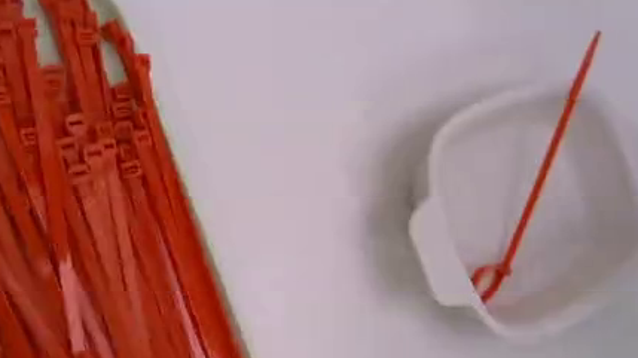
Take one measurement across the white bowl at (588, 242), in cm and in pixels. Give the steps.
Physical span ≈ 14.8 cm
Edge pixels: (495, 97), (578, 321)
Span in pixels = √((578 − 495)² + (321 − 97)²) = 239 px
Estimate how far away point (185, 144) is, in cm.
30.7
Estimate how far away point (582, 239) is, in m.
0.423
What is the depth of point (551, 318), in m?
0.353
